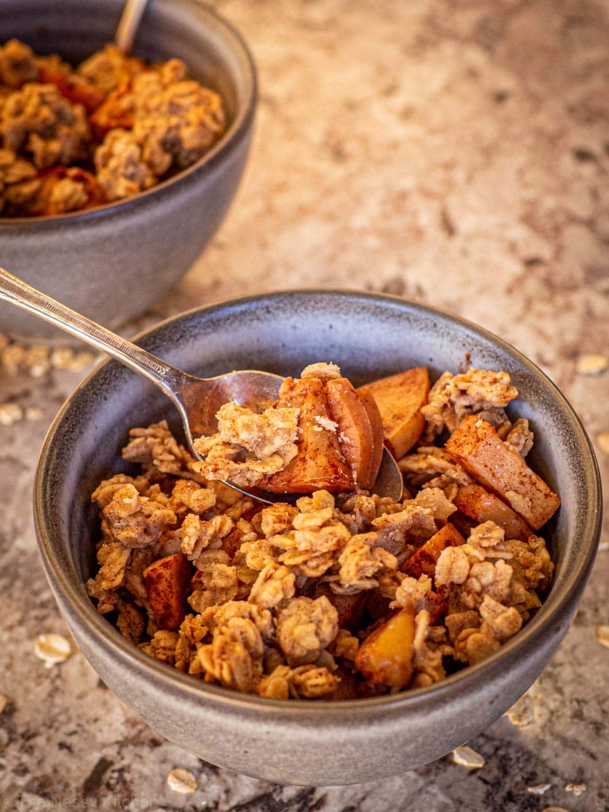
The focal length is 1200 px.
Depth to the baked apple slice at (502, 470), please.
11.8 inches
Please tell me the depth of the cinnamon dusted apple chunk at (311, 443) as seen from the camera.
12.0 inches
What's the depth of the surface at (411, 674) in this frame?
10.4 inches
Looking at this photo, what's the depth of the apple crisp at (327, 538)?
10.9 inches
Estimate the camera's range to the surface at (183, 150).
15.6 inches
What depth would a depth sensor at the camera report for the surface at (460, 497)?
12.1 inches
